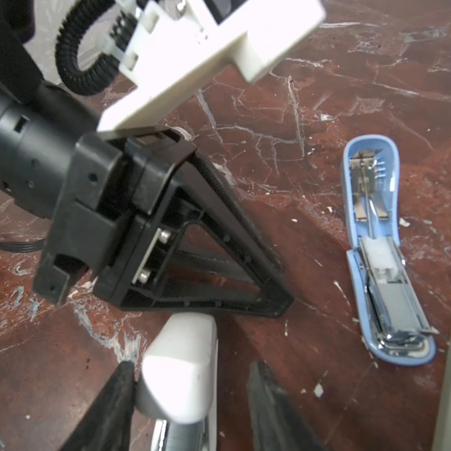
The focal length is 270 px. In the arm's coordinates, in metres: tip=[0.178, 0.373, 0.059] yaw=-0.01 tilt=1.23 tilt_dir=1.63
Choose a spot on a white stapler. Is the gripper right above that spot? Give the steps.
White stapler: pixel (183, 342)
Going straight down, the gripper lands at: (185, 373)
Offset right in the image: about 0.001 m
Offset up in the image: about 0.008 m
Image right, in the arm's axes = (cos(yaw), sin(yaw)) = (cos(-0.01), sin(-0.01)) = (1.000, -0.010)
Image up, in the arm's axes = (-sin(yaw), cos(yaw)) = (0.010, 1.000)
Move = offset right * image right + offset up * image up = 0.001 * (1.000, -0.010) + 0.008 * (0.010, 1.000) = (0.001, 0.008) m
New position = tip + move = (0.178, 0.373) + (0.001, 0.008) = (0.179, 0.381) m
Length of the move = sqrt(0.001^2 + 0.008^2) = 0.008 m
Lined up (within 0.02 m)? 0.008 < 0.02, so yes
